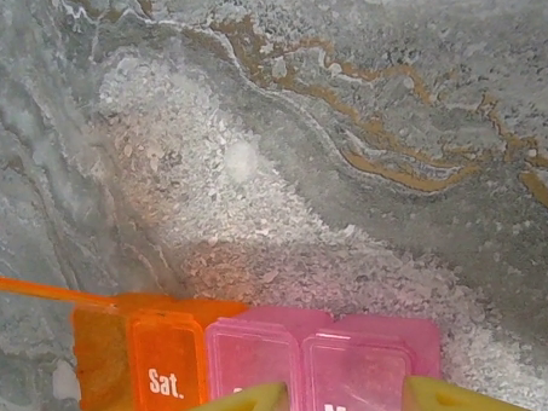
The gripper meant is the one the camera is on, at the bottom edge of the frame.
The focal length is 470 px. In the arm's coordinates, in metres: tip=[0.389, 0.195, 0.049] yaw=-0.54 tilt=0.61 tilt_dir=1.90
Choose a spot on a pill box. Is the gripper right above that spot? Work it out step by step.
Pill box: at (363, 380)
Going straight down, the gripper lands at: (364, 385)
Gap right in the image ≈ -0.001 m
Gap up in the image ≈ 0.001 m
Image right, in the arm's axes = (cos(yaw), sin(yaw)) = (cos(-0.54), sin(-0.54)) = (0.858, -0.514)
Image up, in the arm's axes = (-sin(yaw), cos(yaw)) = (0.514, 0.858)
Move = gap right × image right + gap up × image up = -0.001 × (0.858, -0.514) + 0.001 × (0.514, 0.858) = (0.000, 0.001) m
Goal = tip + move = (0.389, 0.195) + (0.000, 0.001) = (0.389, 0.196) m
Length of the move = √(0.000² + 0.001²) = 0.001 m
Lined up (within 0.02 m)? 0.001 < 0.02, so yes
